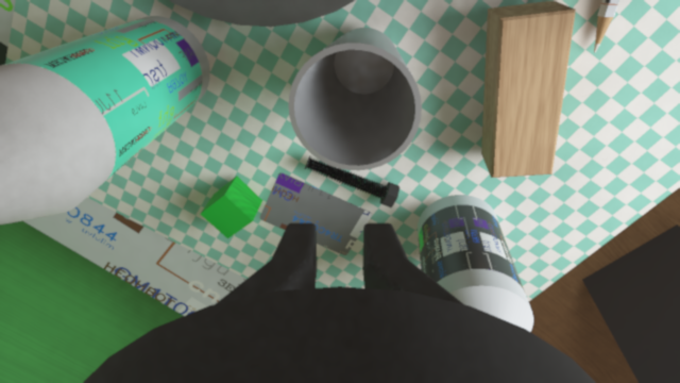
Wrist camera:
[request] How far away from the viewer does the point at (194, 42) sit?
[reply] 29.0 cm.
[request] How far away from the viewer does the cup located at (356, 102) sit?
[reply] 28.8 cm.
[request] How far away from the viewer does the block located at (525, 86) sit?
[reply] 25.1 cm.
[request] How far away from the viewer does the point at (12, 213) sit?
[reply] 16.7 cm.
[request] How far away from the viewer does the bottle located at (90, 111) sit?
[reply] 18.8 cm.
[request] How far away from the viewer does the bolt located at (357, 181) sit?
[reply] 32.7 cm.
